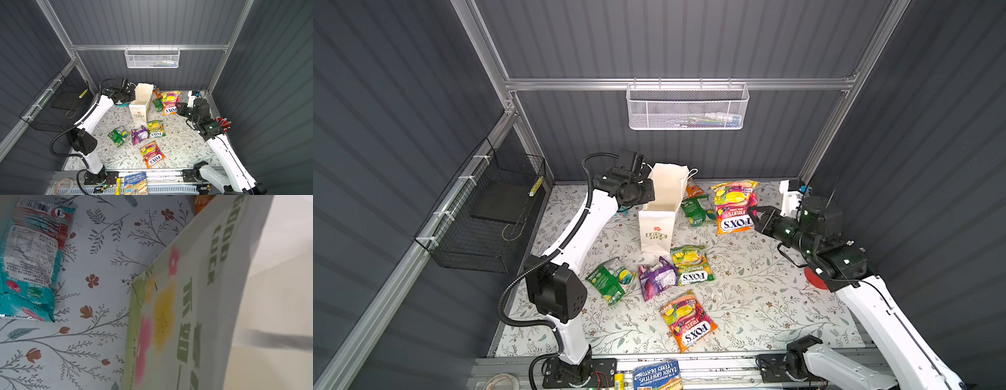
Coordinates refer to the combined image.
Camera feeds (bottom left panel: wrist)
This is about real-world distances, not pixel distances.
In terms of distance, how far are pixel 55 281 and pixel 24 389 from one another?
4.79 inches

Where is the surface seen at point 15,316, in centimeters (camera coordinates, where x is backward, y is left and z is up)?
(-32.2, 15.8, -2.8)

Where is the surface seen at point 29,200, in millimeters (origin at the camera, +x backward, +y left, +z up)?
(-342, 145, 99)

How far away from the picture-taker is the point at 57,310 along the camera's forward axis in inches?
13.28

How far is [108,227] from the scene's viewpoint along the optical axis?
1.236 feet

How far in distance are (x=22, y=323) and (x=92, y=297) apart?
83 mm

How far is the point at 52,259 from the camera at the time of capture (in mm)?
327

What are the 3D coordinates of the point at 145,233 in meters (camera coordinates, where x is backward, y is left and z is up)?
(-0.382, 0.011, 0.078)

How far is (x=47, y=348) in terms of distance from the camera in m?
0.32

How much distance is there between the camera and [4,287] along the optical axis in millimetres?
310

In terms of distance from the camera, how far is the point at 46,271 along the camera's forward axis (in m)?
0.32

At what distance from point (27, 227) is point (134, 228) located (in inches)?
5.12

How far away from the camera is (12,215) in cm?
32.5

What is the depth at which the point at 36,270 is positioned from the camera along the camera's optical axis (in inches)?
12.26

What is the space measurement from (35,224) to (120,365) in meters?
0.18

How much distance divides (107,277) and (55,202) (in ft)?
0.38

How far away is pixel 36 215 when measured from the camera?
1.094ft
